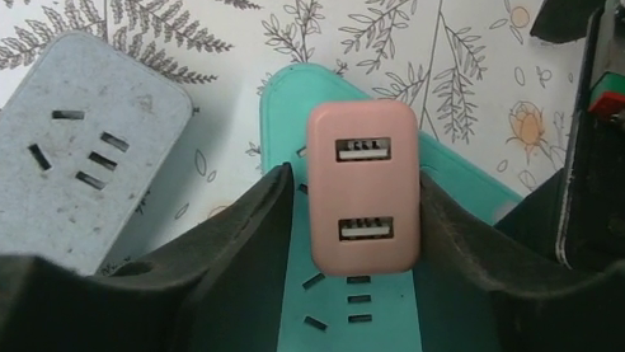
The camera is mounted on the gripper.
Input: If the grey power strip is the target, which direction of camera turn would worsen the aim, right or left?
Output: right
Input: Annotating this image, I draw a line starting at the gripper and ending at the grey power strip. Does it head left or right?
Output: left
